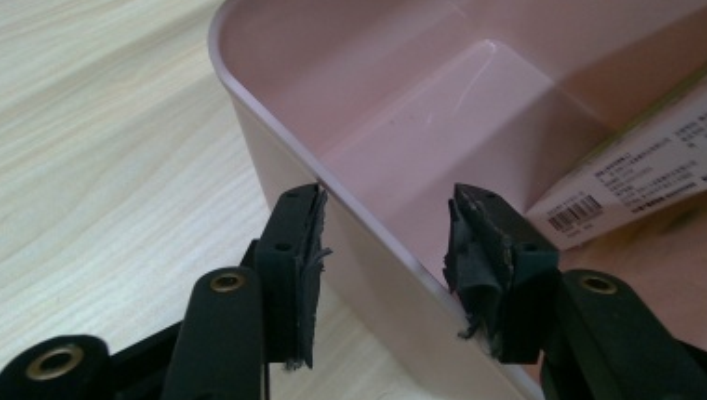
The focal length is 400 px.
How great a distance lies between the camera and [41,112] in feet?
0.788

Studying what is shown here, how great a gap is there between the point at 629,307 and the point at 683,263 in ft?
0.446

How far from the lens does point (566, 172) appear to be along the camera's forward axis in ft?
0.816

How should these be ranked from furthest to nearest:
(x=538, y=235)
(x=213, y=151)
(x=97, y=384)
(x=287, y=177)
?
(x=213, y=151)
(x=287, y=177)
(x=538, y=235)
(x=97, y=384)

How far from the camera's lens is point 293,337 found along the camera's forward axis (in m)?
0.073

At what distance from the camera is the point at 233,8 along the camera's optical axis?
0.100m

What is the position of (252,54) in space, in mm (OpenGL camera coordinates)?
(-31, 45, -123)

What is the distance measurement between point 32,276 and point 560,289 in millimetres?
242

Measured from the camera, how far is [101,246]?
21.2 cm

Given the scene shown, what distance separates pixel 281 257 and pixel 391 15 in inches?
6.06

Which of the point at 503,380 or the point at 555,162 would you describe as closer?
the point at 503,380

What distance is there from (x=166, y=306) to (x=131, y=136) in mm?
106

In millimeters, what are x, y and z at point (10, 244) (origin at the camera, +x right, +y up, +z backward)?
(-180, -23, -208)

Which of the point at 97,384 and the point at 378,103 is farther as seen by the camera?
the point at 378,103

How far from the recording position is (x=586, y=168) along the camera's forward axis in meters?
0.190

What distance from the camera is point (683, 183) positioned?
0.153 metres

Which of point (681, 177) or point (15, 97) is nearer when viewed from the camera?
point (681, 177)

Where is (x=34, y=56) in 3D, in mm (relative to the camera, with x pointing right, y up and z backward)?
(-207, 93, -256)

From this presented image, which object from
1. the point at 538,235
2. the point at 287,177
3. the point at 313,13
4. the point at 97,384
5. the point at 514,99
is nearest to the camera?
the point at 97,384

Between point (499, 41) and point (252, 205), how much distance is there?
200 mm

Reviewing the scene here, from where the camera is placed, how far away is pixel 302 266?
0.073m

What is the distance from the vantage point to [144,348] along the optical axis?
0.211ft

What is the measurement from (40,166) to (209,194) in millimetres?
99
